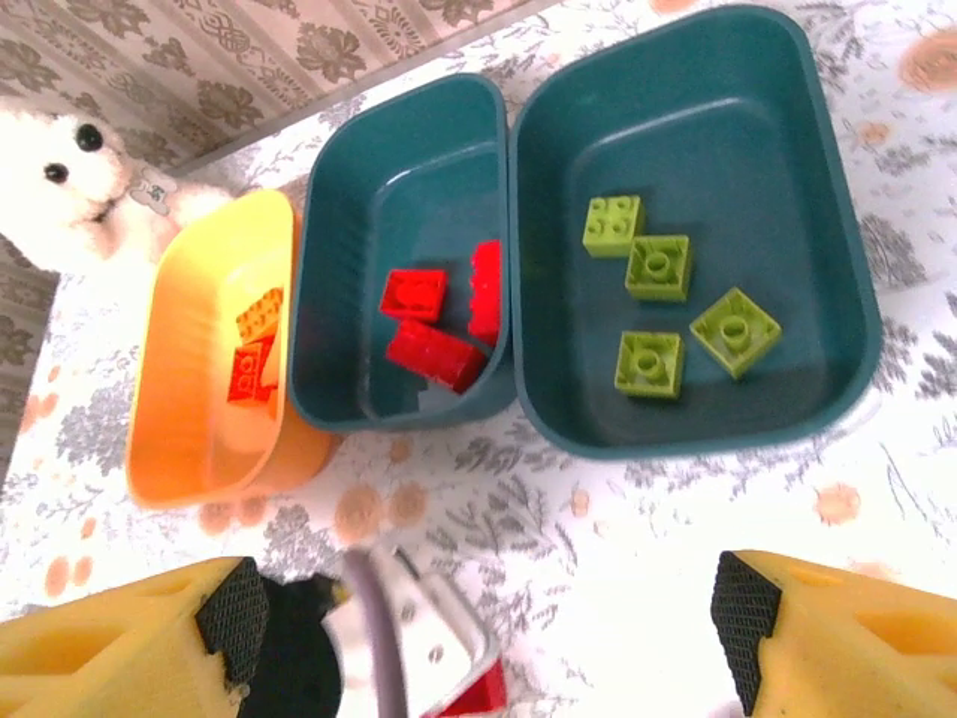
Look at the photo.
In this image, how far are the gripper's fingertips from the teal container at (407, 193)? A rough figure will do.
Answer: 420 millimetres.
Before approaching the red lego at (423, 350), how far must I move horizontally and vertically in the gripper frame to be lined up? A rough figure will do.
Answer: Left by 38 millimetres, then down by 89 millimetres.
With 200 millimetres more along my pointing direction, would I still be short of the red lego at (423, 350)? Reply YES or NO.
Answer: YES.
